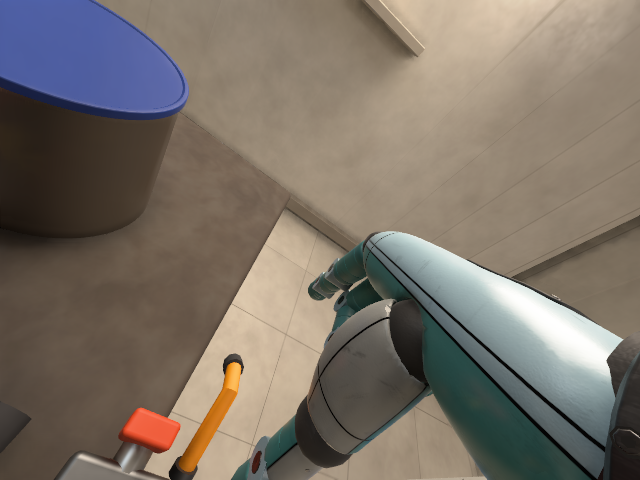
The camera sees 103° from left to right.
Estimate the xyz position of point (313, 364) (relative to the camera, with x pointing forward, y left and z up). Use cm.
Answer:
(127.1, 3.2, -61.6)

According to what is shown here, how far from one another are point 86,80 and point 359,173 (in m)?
1.488

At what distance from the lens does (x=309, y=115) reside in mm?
1467

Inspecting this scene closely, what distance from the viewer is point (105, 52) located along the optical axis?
0.900ft

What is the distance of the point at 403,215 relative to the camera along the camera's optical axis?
1748 mm

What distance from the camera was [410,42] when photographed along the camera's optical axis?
109.5cm

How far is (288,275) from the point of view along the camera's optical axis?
59.72 inches

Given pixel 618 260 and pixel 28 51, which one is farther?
pixel 618 260

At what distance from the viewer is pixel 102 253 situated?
0.350m

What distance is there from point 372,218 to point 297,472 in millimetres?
1762

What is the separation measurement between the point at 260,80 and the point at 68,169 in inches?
54.95

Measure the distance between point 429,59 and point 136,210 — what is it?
4.631ft

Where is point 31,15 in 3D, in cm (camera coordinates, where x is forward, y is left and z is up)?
(24.2, 27.2, 21.2)

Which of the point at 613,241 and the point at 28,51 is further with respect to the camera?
the point at 613,241

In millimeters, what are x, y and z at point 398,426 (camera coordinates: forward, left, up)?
(1357, -415, -985)

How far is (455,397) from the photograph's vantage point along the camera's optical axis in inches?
2.39

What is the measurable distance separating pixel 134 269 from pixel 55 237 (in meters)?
0.094

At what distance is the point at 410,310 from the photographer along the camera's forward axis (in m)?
0.084

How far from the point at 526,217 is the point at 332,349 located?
1991 millimetres

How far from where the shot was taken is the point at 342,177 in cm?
166.0

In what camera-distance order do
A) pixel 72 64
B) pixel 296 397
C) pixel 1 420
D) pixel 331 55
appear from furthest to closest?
pixel 331 55 > pixel 296 397 > pixel 72 64 > pixel 1 420

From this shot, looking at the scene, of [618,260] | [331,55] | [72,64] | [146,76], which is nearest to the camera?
[72,64]

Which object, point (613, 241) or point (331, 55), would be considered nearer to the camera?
point (331, 55)
